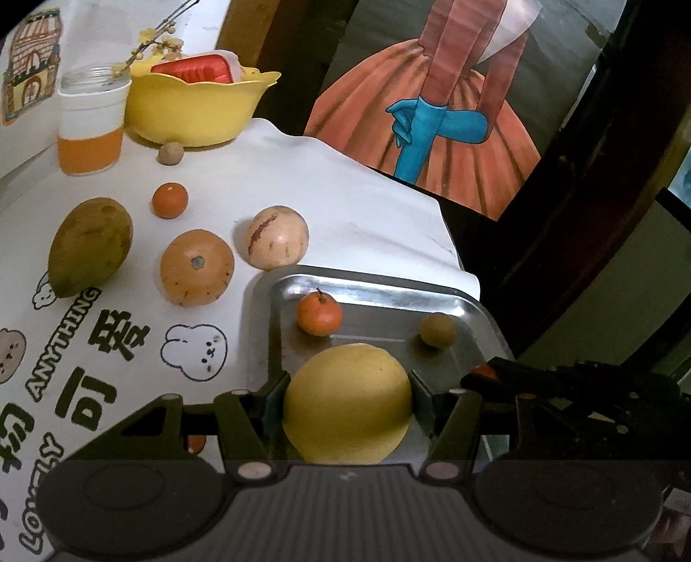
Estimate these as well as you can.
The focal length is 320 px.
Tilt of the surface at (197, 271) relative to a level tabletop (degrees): 43°
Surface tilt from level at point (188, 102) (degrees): 68°
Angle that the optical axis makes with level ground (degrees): 38°
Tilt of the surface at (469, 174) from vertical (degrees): 0°
